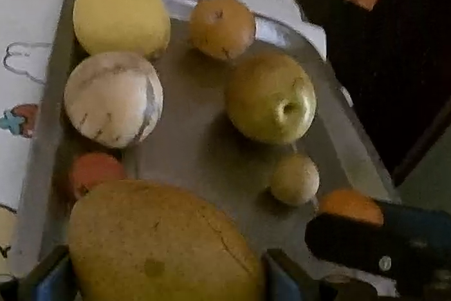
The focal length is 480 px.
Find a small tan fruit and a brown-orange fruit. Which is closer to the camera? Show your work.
Small tan fruit: pixel (294, 178), depth ≈ 23.7 cm
Brown-orange fruit: pixel (221, 27), depth ≈ 31.6 cm
Depths: 23.7 < 31.6
Closer to the camera: small tan fruit
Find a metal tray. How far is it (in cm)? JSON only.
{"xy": [345, 119], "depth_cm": 31.1}
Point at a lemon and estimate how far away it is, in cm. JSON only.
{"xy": [121, 14], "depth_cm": 26.1}
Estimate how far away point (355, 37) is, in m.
0.98
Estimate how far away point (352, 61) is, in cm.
102.2
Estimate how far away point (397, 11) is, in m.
0.93
